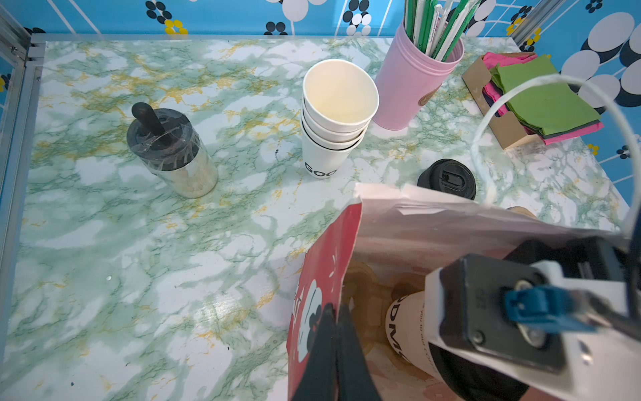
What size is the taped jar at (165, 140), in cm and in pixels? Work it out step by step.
Real span ≈ 13.9 cm
Opposite edges: (133, 105), (210, 190)
Apparent span = √((210 − 133)² + (190 − 105)²) = 115 px
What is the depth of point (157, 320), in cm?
27.2
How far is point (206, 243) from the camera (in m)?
0.313
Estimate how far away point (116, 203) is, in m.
0.306
